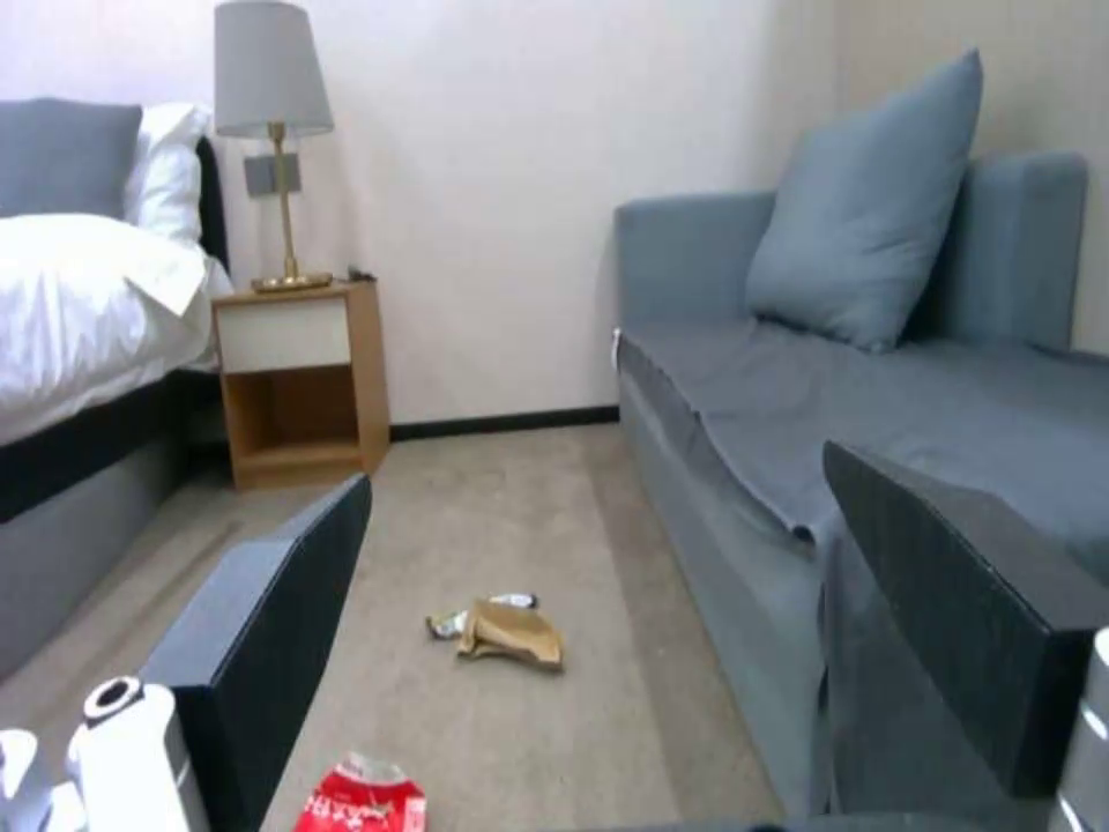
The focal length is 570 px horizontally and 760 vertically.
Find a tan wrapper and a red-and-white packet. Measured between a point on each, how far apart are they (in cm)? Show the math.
Tan wrapper: pixel (511, 634), depth ≈ 93.1 cm
Red-and-white packet: pixel (362, 797), depth ≈ 67.5 cm
Difference across the image ≈ 17.5 cm
Depth difference = 93.1 − 67.5 = 25.6 cm
Total distance = √(difference across the image² + depth difference²) = √(17.5² + 25.6²) = 31.0 cm
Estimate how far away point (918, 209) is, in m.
1.151
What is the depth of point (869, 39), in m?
1.712
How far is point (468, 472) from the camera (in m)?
1.728
